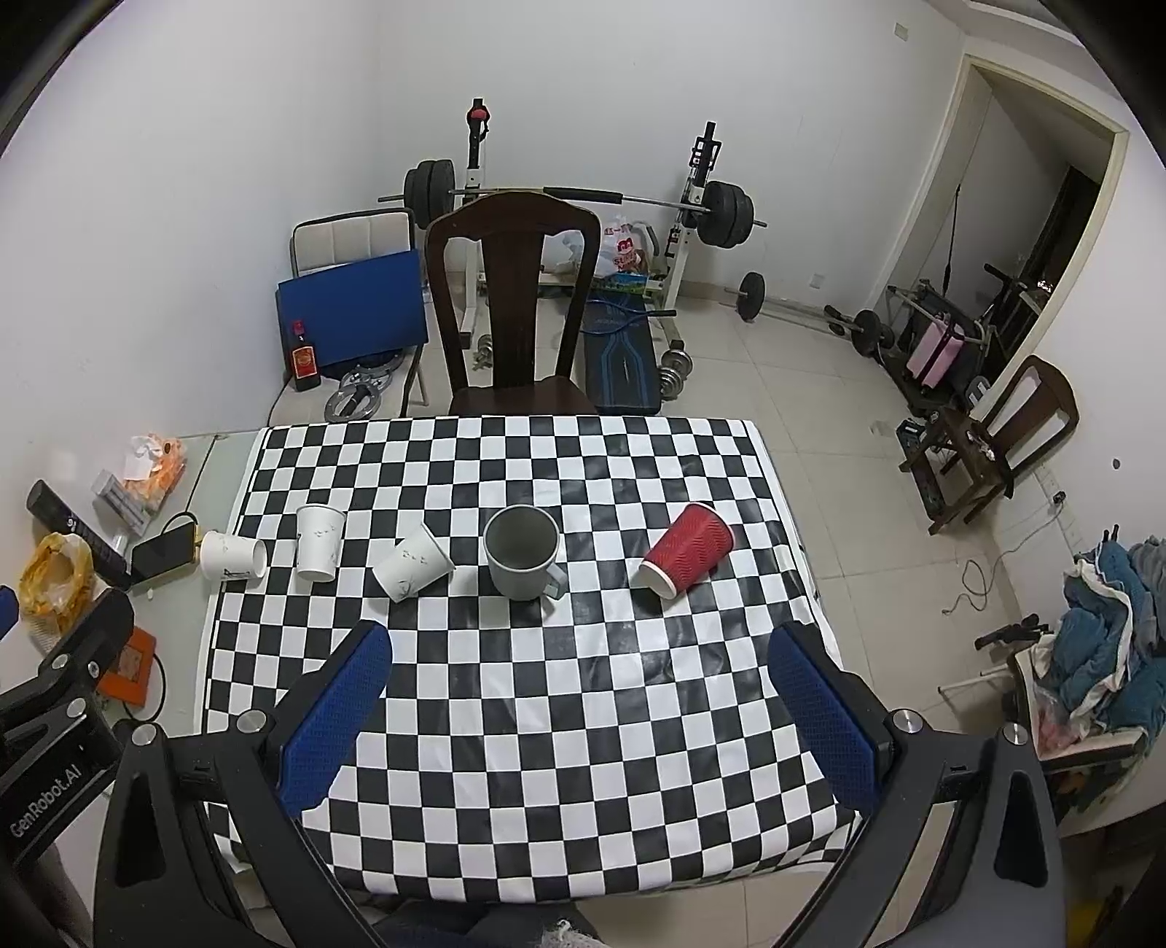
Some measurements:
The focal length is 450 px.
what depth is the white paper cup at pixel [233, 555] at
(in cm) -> approximately 44.8 cm
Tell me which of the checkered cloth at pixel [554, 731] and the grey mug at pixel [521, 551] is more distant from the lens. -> the grey mug
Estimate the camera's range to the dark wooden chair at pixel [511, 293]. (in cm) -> approximately 98.1 cm
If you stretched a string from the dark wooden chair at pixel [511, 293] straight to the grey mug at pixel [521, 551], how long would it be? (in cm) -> approximately 71.7 cm
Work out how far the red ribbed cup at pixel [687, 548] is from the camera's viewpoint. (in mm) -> approximately 511 mm
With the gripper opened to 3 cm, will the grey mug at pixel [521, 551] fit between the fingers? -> no
